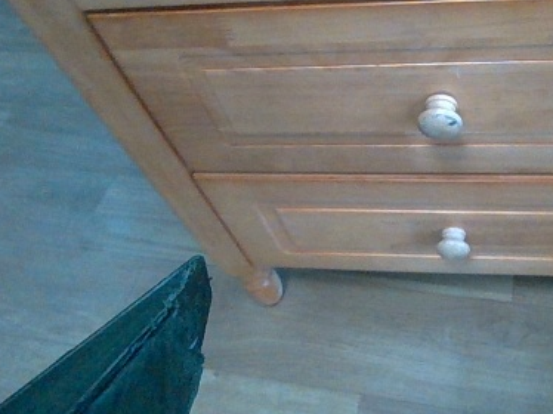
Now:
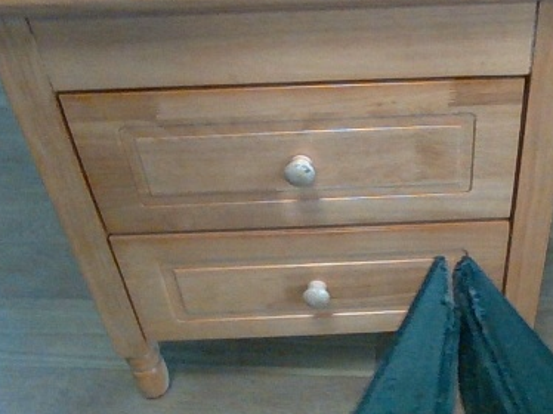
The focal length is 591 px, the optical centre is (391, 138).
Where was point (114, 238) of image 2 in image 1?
[199, 176]
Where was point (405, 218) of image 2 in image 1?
out of view
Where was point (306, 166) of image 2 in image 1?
[448, 114]
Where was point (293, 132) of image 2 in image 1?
[431, 64]
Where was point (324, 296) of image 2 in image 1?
[463, 249]
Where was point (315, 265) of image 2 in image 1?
[453, 212]
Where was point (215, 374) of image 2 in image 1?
[331, 282]
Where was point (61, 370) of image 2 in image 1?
[172, 263]
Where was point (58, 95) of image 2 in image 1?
[86, 15]
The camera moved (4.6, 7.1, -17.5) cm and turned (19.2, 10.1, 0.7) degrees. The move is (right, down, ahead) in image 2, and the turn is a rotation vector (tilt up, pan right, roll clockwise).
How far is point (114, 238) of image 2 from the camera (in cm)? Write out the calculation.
Match in image 1: (199, 176)
Lens distortion: small
Corrected for the turn = (199, 176) rotated by (-19.2, -10.1, -0.7) degrees = (53, 404)
Shift in y = 404 − 238 = 166 px
Pixels from centre = 404 − 138 = 266 px
Depth = (focal length × move down − pixels from centre × move ahead) ÷ shift = (591 × 7.1 − 266 × (-17.5)) ÷ 166 = (4196.1 − (-4655)) ÷ 166 = 8851.1 ÷ 166 = 53.3 cm
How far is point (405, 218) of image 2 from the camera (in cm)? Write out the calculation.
Match in image 1: out of view, so can't triangulate
Depth by eye ≈ 53.6 cm
